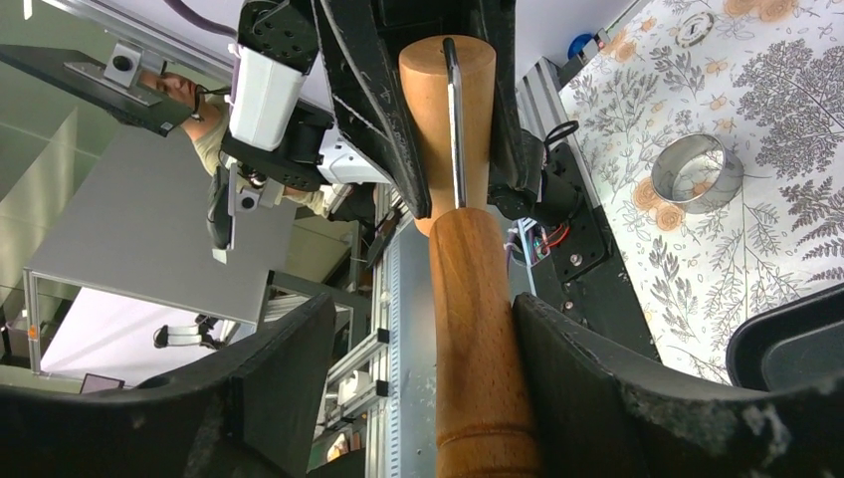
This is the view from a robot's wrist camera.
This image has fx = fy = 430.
In which lateral direction, left or right, does the rolling pin seen at [488, 447] sit relative to the gripper?
Answer: Right.
Is the black tray seen at [786, 344] to the gripper's left or to its right?
Answer: Right.
remaining fingertip advance to the black tray seen at [786, 344]?
Answer: 2.6 in.
